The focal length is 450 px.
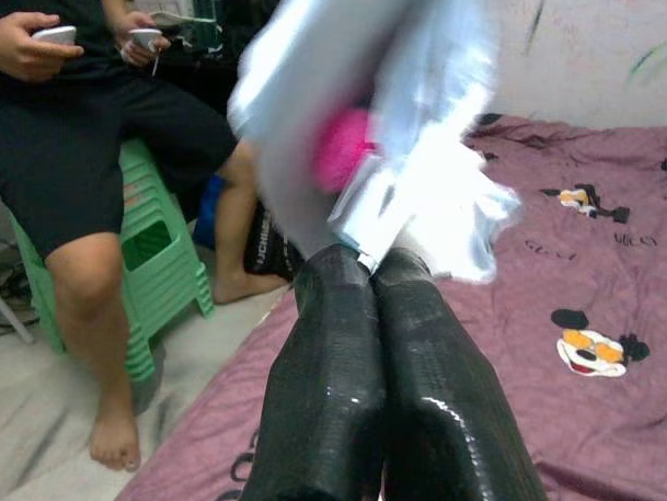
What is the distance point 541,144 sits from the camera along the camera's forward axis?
4.209 feet

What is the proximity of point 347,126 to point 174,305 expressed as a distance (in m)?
1.155

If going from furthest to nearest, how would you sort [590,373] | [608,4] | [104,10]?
[608,4] > [104,10] > [590,373]

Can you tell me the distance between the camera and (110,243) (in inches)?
31.35

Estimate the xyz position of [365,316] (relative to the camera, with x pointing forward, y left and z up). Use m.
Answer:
(0.068, -0.005, -0.010)

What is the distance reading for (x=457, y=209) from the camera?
104 millimetres

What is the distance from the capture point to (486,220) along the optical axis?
110 millimetres

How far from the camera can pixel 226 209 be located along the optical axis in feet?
3.871

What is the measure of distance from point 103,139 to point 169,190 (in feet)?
0.759

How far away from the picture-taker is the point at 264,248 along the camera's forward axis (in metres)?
1.354

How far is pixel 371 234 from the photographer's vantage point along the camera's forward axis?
0.095m

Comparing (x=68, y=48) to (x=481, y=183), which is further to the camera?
(x=68, y=48)

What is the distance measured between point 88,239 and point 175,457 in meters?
0.460

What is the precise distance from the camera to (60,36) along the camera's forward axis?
76.3 cm

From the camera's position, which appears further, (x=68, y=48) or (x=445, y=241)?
(x=68, y=48)

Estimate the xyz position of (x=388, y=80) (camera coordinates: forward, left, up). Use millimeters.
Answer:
(99, -12, 38)

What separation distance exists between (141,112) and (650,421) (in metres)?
1.016

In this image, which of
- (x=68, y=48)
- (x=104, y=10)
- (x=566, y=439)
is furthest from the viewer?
(x=104, y=10)

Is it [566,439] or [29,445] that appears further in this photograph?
[29,445]

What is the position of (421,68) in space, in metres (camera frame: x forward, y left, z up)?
(0.099, -0.019, 0.040)

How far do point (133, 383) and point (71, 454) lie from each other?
18.4 centimetres

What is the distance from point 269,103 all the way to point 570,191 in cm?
111.7

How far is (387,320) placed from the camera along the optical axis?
0.072 metres
